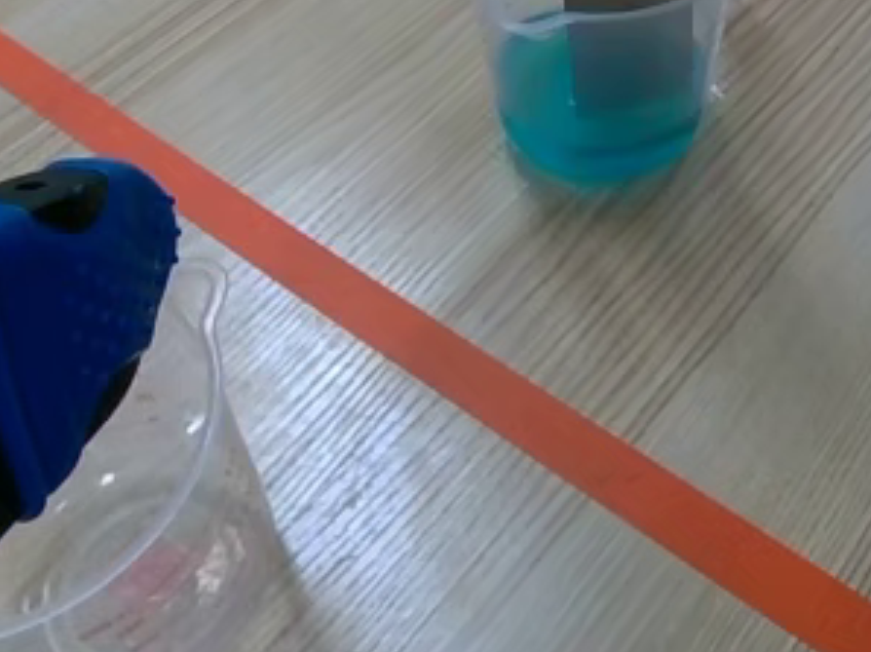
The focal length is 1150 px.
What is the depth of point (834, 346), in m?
0.349
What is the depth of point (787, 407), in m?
0.336
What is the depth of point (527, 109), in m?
0.384
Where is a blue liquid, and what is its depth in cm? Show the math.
Location: (577, 141)
Endpoints: (499, 96), (698, 127)
Span in the image = √((698 - 499)² + (127 - 96)²) = 201 px
Real span ≈ 6.8 cm
Distance from the camera = focal length · real span / span in the image = 1150 · 6.8 / 201 = 38.9 cm
